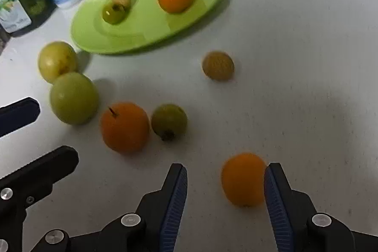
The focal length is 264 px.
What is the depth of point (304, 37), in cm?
25.6
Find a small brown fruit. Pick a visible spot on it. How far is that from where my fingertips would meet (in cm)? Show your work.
Where the fingertips would meet: at (227, 172), depth ~ 12.9 cm
Small brown fruit: at (217, 64), depth ~ 22.1 cm
Ahead = object depth - fingertip depth = 22.1 - 12.9 = 9.2 cm
Right of the fingertips ~ -0.7 cm
Down from the fingertips ~ -6.6 cm
Straight-line distance = sqrt(ahead**2 + right**2 + down**2) = sqrt(9.2**2 + (-0.7)**2 + (-6.6)**2) = 11.3 cm
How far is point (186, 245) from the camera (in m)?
0.16
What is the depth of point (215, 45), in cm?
26.5
